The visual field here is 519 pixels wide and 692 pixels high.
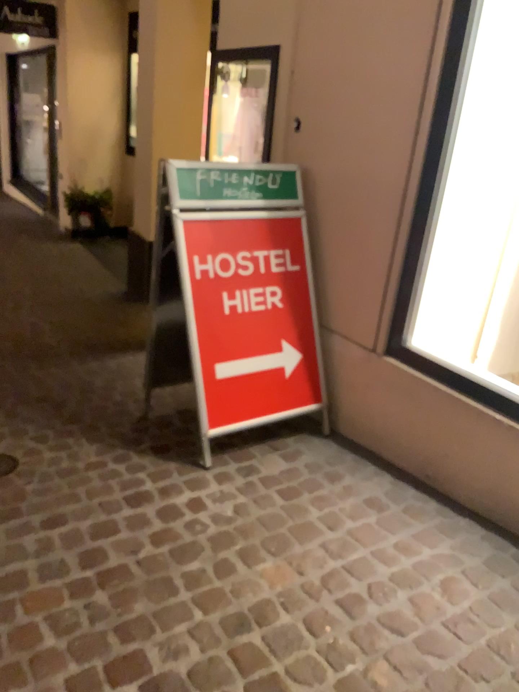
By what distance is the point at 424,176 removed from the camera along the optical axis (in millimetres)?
2072

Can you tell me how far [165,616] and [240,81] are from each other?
267 cm

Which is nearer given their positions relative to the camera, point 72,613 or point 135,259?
point 72,613

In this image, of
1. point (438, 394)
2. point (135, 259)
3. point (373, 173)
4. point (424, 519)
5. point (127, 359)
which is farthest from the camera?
point (135, 259)

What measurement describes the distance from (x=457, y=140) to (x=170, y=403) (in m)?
1.69

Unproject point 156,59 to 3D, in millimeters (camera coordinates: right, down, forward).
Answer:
(-732, -2008, 4160)

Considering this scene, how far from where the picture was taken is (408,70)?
6.76ft

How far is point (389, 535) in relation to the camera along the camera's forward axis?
6.15ft

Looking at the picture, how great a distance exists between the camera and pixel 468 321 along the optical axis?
8.12 feet

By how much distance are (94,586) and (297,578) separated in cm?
58

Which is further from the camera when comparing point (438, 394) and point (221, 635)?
point (438, 394)

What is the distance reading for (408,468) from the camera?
7.46 feet

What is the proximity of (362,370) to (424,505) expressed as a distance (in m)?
0.62

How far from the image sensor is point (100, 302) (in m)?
4.28

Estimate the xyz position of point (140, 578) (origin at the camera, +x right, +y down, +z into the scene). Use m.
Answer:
(-0.34, 0.69, 1.67)

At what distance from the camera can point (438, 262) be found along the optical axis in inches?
90.0

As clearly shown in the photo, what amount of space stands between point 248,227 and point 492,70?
1048 mm

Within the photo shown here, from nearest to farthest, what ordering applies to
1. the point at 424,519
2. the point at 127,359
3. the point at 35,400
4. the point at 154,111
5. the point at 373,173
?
the point at 424,519
the point at 373,173
the point at 35,400
the point at 127,359
the point at 154,111

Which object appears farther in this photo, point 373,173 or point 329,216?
point 329,216

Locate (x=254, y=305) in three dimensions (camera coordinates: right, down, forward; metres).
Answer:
(-0.02, -0.14, 2.38)

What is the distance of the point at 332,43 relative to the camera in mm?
2334

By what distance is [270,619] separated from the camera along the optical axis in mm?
1546

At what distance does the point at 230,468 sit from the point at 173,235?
93 cm
